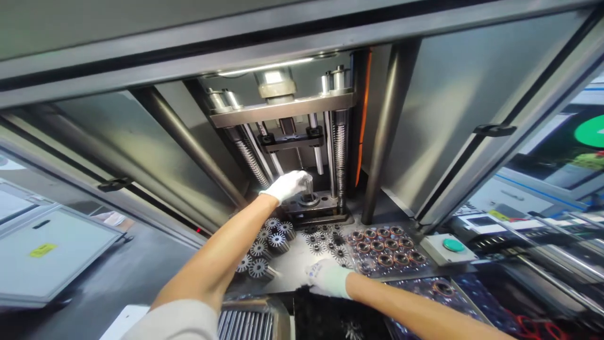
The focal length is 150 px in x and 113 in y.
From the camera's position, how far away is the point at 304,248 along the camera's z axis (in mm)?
504

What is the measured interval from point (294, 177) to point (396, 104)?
292 millimetres

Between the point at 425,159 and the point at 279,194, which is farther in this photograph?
the point at 425,159

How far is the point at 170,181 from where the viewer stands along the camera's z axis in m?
0.430

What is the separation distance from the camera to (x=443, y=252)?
39.4cm

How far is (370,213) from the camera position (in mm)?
513

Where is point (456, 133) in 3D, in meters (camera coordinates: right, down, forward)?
(0.359, -0.108, 0.333)

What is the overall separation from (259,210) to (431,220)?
19.29 inches

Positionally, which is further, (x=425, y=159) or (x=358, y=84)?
(x=425, y=159)

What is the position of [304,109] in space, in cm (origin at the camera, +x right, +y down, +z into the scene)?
(1.2, -14.5, 26.8)

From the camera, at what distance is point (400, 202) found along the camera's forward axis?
62.2 cm

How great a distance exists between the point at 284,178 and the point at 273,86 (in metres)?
0.272

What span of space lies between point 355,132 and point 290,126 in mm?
219

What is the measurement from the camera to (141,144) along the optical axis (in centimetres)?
36.4

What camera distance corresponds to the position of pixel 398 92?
0.235 meters

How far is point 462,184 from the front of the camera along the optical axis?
311 millimetres

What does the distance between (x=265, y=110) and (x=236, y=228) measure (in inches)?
10.71

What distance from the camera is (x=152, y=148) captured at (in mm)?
381

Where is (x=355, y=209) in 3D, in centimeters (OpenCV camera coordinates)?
(23.8, 22.0, 61.0)

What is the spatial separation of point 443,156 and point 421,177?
0.129 metres
